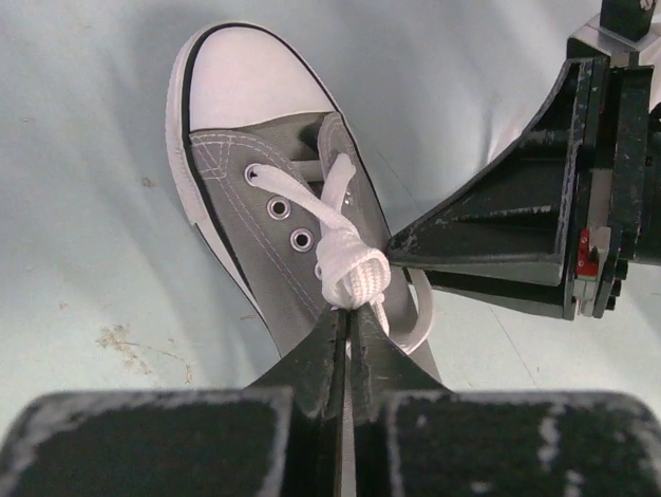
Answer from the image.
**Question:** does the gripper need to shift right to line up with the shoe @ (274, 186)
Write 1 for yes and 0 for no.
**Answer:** 0

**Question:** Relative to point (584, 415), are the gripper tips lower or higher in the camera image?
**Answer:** higher

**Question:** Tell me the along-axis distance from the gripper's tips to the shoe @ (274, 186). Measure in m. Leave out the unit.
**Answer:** 0.052

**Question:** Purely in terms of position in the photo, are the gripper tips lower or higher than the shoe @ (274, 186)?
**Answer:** lower

